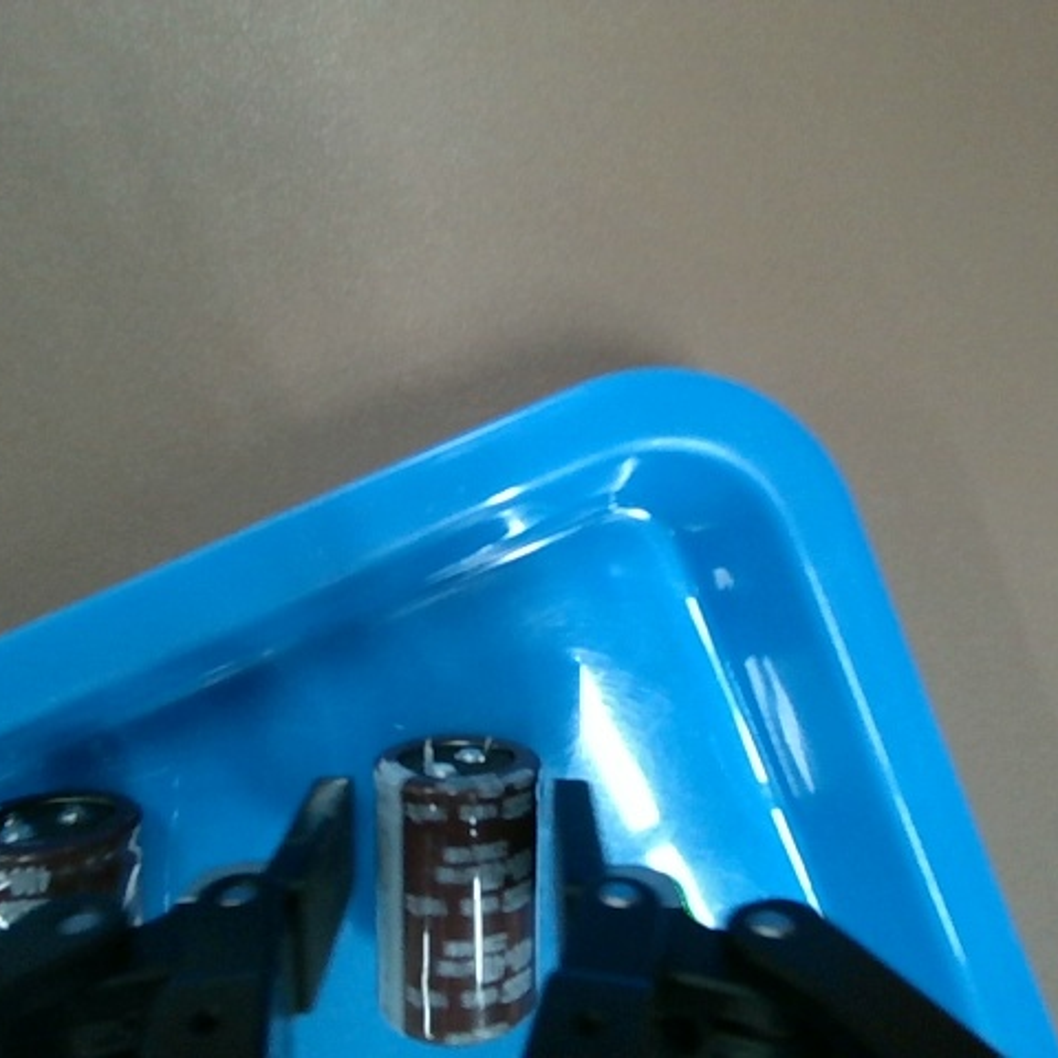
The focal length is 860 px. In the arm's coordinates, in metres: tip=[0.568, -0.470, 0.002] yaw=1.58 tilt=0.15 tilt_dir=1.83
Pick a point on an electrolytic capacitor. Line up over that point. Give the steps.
Electrolytic capacitor: at (457, 918)
Going straight down, the gripper lands at: (449, 861)
Gap right in the picture ~ -0.001 m
Gap up in the picture ~ 0.003 m
Picture right, in the arm's axes = (cos(yaw), sin(yaw)) = (cos(1.58), sin(1.58)) = (-0.009, 1.000)
Picture up, in the arm's axes = (-sin(yaw), cos(yaw)) = (-1.000, -0.009)
Move = gap right * picture right + gap up * picture up = -0.001 * (-0.009, 1.000) + 0.003 * (-1.000, -0.009) = (-0.003, -0.001) m
New position = tip + move = (0.568, -0.470) + (-0.003, -0.001) = (0.565, -0.471) m
Length of the move = sqrt((-0.003)**2 + (-0.001)**2) = 0.003 m
Lined up before moving (within 0.02 m)? 0.003 < 0.02, so yes
